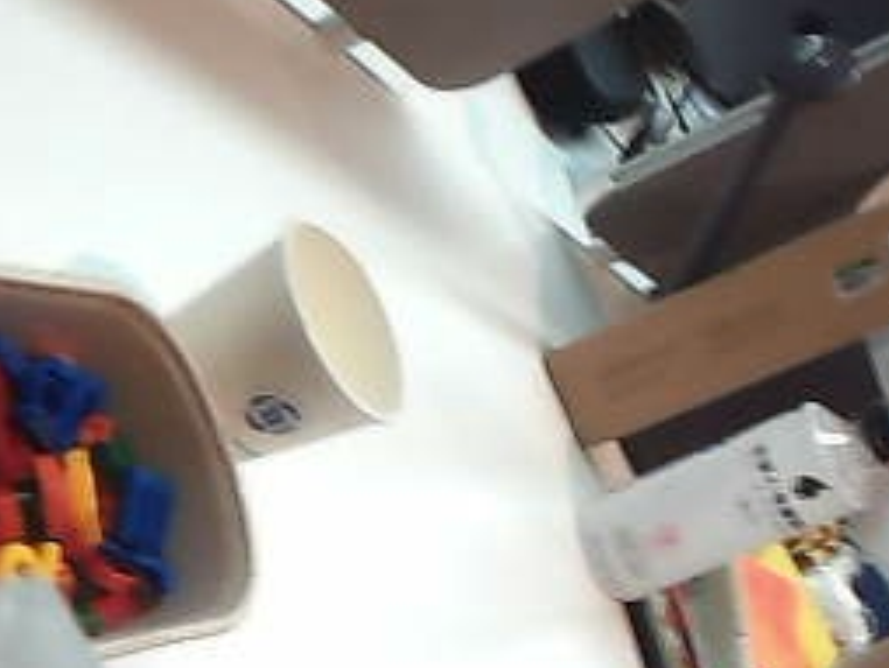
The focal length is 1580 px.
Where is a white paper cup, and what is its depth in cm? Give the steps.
Location: (288, 340)
Endpoints: (249, 261), (332, 431)
Size in pixels = sqrt((332 - 249)^2 + (431 - 261)^2) = 189 px
Real size: about 6.1 cm
Distance = focal length * real size / size in pixels = 1580 * 6.1 / 189 = 51.0 cm
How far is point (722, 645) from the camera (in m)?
0.958
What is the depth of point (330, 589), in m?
0.635
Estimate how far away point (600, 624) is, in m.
0.907
